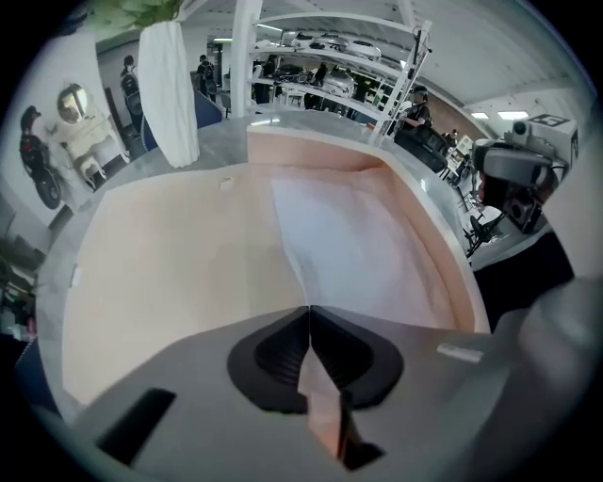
| the surface at (216, 169) to the surface at (246, 146) dist | 9 cm |
| the surface at (220, 167) to the surface at (183, 290) dist | 19 cm |
| the surface at (294, 232) to the surface at (282, 195) dist | 6 cm |
| nearer the camera, the surface at (183, 290) or the surface at (246, 146) | the surface at (183, 290) |
| the surface at (321, 154) distance from lens | 18 cm |
| more distant: the surface at (282, 195) or the surface at (294, 232) | the surface at (282, 195) |
| the surface at (220, 167) distance from lens | 19 cm |
| the surface at (216, 169) distance from lens | 18 cm |
